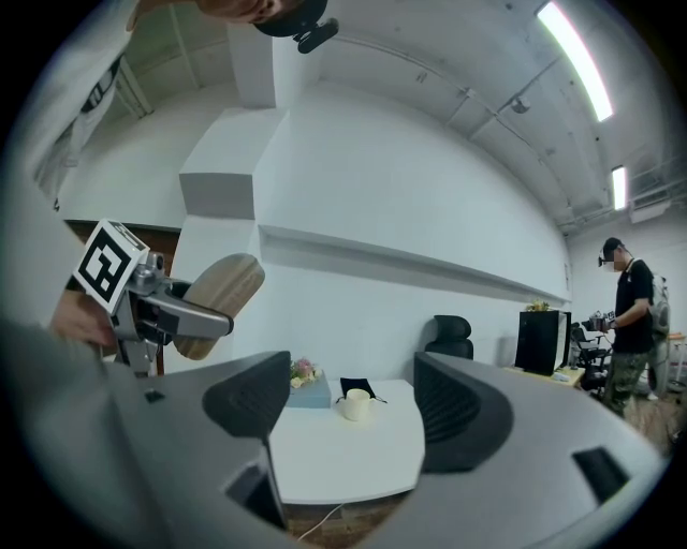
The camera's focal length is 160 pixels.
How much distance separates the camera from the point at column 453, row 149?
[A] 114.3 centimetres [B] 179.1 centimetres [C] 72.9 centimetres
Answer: [A] 114.3 centimetres
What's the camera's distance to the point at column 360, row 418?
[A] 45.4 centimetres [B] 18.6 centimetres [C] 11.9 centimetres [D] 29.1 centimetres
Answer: [A] 45.4 centimetres
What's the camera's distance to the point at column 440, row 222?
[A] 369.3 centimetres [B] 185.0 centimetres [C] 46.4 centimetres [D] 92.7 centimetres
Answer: [D] 92.7 centimetres
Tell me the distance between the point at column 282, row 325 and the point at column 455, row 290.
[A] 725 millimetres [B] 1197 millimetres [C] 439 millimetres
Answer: [B] 1197 millimetres
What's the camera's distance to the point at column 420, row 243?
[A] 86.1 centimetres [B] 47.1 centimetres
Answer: [A] 86.1 centimetres
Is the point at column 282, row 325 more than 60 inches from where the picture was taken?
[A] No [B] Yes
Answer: [A] No
